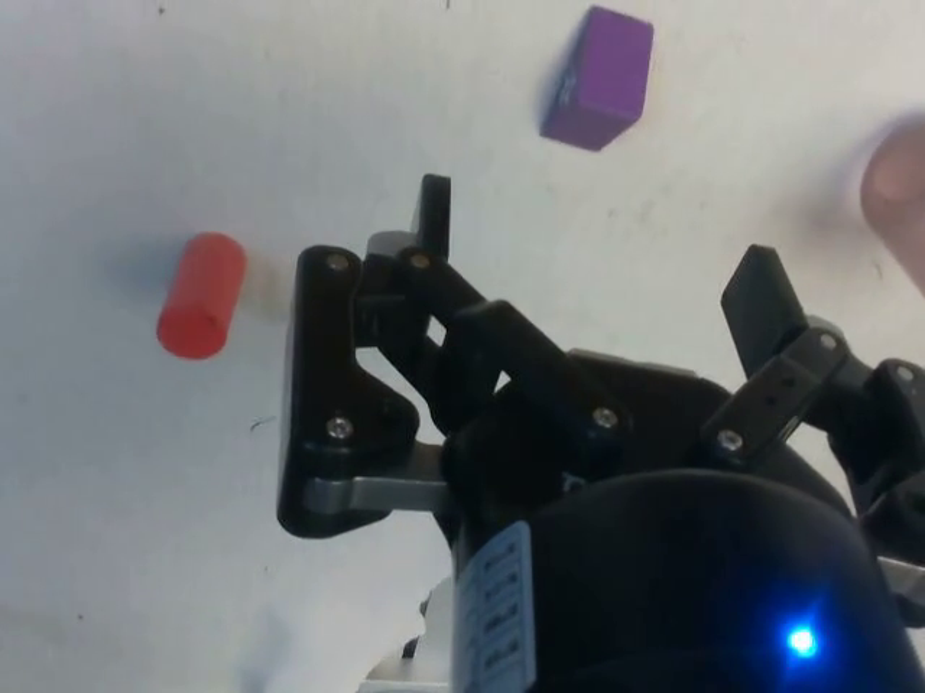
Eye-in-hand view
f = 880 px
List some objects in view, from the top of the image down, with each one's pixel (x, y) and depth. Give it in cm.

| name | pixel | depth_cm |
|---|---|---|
| purple block | [601, 93] | 35.5 |
| red cylinder | [194, 321] | 36.6 |

